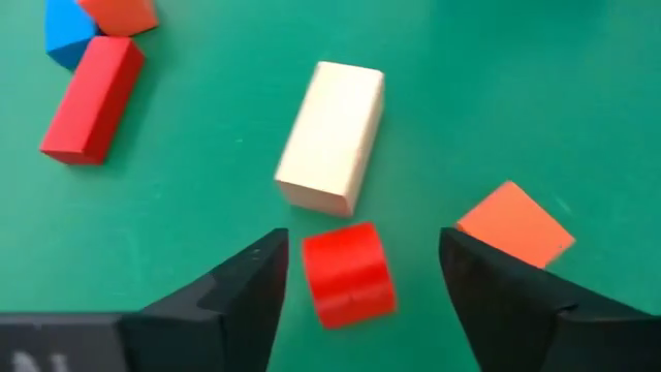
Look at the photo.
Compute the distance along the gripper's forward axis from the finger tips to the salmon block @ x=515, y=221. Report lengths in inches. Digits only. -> 0.9
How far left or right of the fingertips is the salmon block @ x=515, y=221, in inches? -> right: 2.4
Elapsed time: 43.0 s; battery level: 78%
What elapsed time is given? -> 43.0 s
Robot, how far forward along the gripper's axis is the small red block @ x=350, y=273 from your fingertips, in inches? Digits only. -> 0.3
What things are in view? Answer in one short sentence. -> Red, orange, blue and cream blocks are on a green surface, with two black gripper fingers.
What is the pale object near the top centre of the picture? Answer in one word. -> Block
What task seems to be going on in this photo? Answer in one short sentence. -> The gripper seems to be about to pick up a red block.
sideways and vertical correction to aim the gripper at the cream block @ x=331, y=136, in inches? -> left: 0.4; up: 1.1
